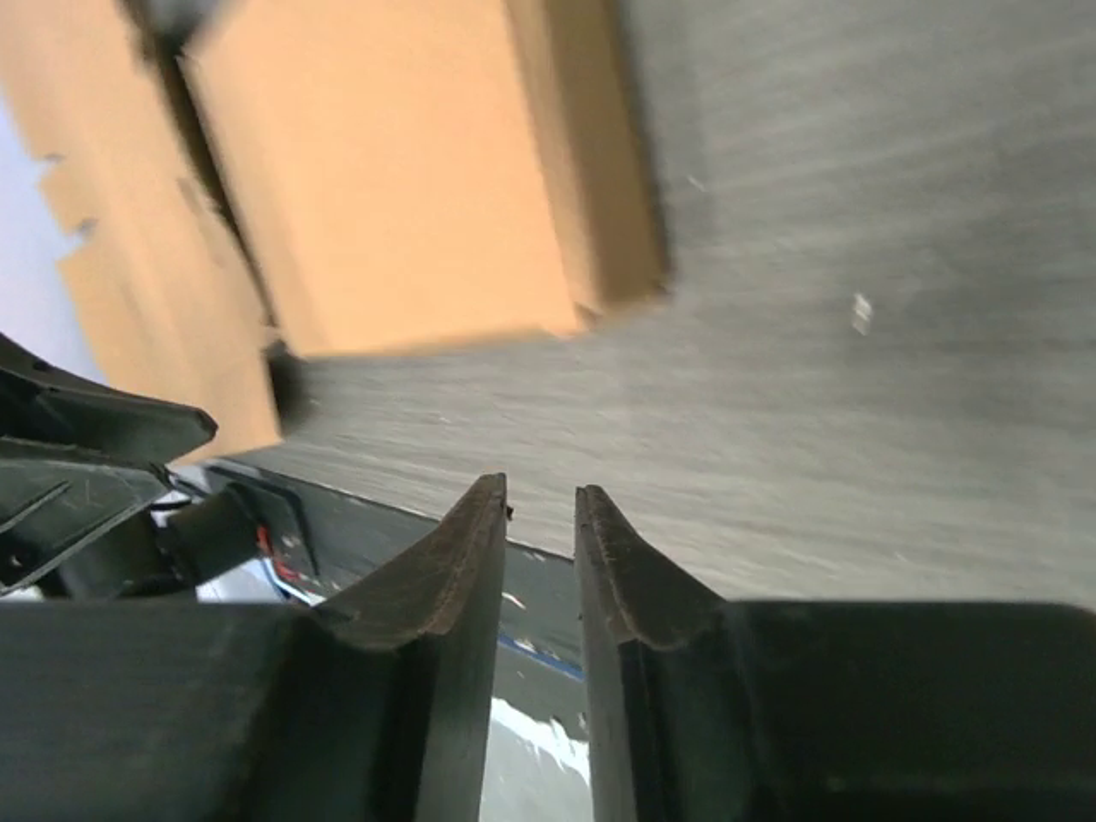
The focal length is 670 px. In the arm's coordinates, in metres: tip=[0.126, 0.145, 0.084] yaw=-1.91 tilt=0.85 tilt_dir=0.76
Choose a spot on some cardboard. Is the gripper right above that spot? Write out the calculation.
Cardboard: pixel (432, 158)
Spot straight below the gripper: (717, 386)
Offset right in the picture ≈ -0.078 m
Offset up in the picture ≈ 0.057 m
Picture right, in the arm's axes = (cos(yaw), sin(yaw)) = (cos(-1.91), sin(-1.91)) = (-0.333, -0.943)
Picture up, in the arm's axes = (-sin(yaw), cos(yaw)) = (0.943, -0.333)
Move = offset right × picture right + offset up × picture up = -0.078 × (-0.333, -0.943) + 0.057 × (0.943, -0.333) = (0.080, 0.055) m
Goal = tip + move = (0.126, 0.145) + (0.080, 0.055) = (0.206, 0.200) m
Distance to move = √(0.080² + 0.055²) = 0.097 m
Lined up (within 0.02 m)? 0.097 ≥ 0.02, so no
